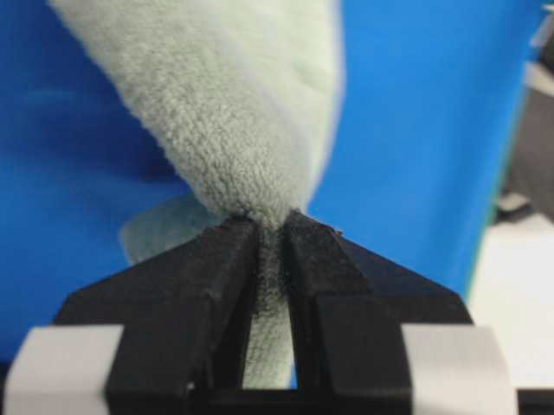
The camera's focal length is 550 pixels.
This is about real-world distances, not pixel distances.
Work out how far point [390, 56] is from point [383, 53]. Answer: As the crow flies, point [390, 56] to point [383, 53] is 0.5 centimeters.
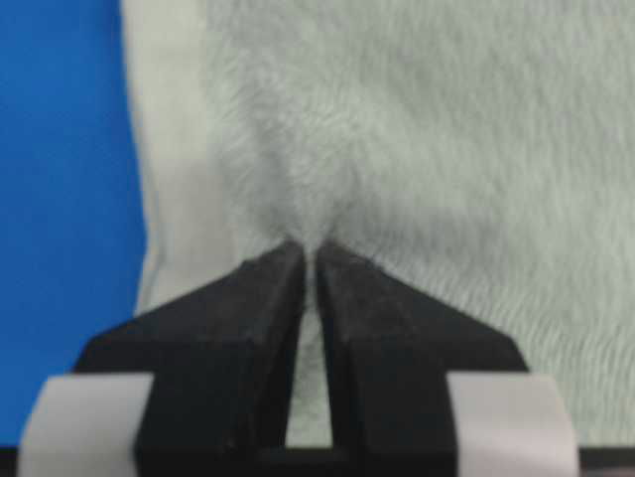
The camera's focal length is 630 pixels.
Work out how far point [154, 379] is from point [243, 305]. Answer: As the crow flies, point [154, 379] to point [243, 305] is 2.5 centimeters.
